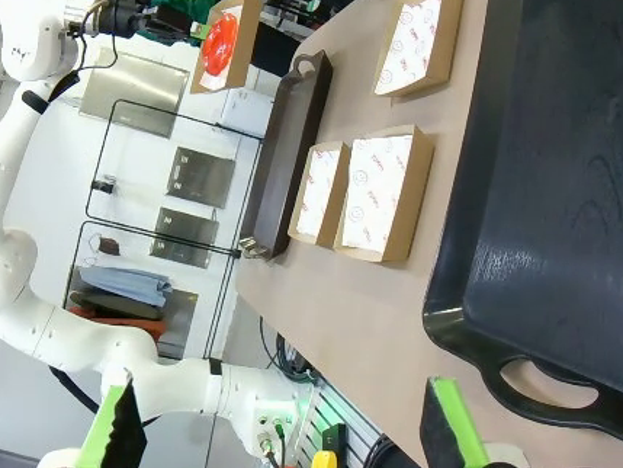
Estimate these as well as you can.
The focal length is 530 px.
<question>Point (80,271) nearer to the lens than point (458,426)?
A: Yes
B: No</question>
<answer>B</answer>
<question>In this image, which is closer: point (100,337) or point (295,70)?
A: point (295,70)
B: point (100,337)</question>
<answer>B</answer>
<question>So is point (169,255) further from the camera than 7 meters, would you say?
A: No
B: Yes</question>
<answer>A</answer>
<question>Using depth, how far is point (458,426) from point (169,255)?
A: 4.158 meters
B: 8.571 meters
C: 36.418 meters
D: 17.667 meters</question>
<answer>A</answer>
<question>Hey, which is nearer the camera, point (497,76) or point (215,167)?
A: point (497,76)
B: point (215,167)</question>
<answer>A</answer>
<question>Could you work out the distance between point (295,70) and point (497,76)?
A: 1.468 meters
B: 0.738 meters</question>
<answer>B</answer>
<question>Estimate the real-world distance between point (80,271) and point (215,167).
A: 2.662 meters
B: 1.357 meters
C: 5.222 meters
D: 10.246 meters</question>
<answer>B</answer>
